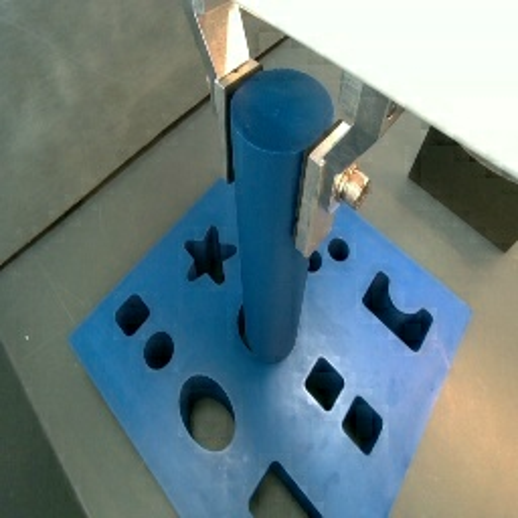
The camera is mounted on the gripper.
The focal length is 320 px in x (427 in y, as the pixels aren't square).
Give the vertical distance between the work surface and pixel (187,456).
4.9 cm.

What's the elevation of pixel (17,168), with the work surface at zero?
4.4 cm.

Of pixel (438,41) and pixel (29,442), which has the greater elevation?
Pixel (438,41).

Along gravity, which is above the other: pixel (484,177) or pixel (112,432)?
Pixel (484,177).

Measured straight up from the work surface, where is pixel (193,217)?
4.9 cm.

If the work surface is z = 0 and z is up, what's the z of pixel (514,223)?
2.9 cm.

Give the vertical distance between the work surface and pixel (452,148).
5.2 cm.

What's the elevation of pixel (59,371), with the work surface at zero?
0.0 cm.

